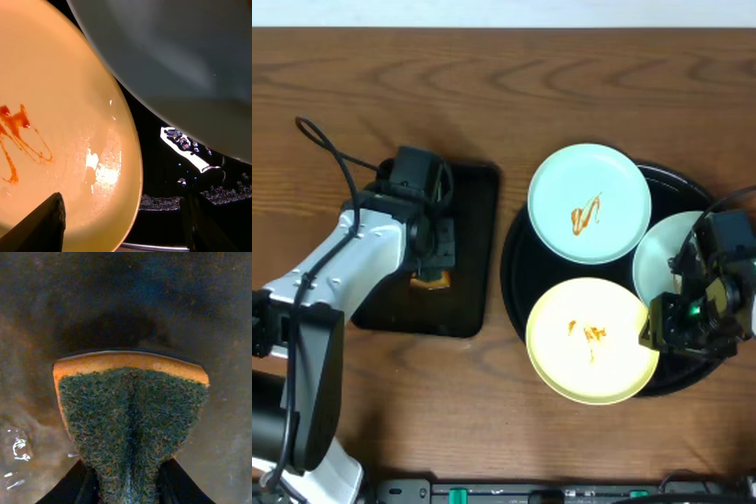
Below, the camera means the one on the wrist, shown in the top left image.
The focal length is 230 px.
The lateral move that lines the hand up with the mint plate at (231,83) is 4.7 cm to the right.
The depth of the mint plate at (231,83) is 9.3 cm.
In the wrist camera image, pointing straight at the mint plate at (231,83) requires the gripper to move up.
